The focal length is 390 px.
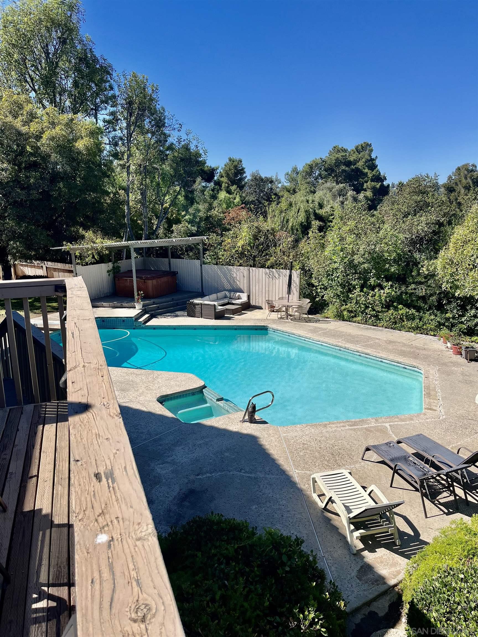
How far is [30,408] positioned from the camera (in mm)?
3348

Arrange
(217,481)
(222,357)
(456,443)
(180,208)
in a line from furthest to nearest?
1. (180,208)
2. (222,357)
3. (456,443)
4. (217,481)

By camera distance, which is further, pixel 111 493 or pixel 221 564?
pixel 221 564

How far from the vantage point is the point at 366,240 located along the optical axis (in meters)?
13.9

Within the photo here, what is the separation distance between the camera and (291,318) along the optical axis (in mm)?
14883

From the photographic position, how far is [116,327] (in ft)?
48.4

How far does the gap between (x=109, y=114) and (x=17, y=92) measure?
459 cm

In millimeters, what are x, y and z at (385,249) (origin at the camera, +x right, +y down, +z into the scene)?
(5059, -2388, 13547)

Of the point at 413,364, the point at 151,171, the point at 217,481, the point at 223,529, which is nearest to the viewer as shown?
the point at 223,529

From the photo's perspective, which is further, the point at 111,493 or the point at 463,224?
the point at 463,224

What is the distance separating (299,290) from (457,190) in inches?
1441

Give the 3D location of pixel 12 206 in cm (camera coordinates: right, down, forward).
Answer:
(-973, -482, 1683)

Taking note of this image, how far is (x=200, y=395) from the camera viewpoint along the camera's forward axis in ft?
27.5

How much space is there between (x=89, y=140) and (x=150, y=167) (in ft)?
13.4

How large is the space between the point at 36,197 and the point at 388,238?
48.1 ft

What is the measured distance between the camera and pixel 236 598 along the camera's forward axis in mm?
2830

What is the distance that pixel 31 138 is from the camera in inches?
681

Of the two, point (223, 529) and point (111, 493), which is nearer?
point (111, 493)

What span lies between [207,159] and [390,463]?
895 inches

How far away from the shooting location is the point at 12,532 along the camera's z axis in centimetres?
208

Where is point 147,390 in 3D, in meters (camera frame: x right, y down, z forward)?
(-1.90, 1.48, 8.07)

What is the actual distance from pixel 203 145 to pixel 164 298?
11292 millimetres

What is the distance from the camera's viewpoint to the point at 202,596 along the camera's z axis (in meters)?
2.86
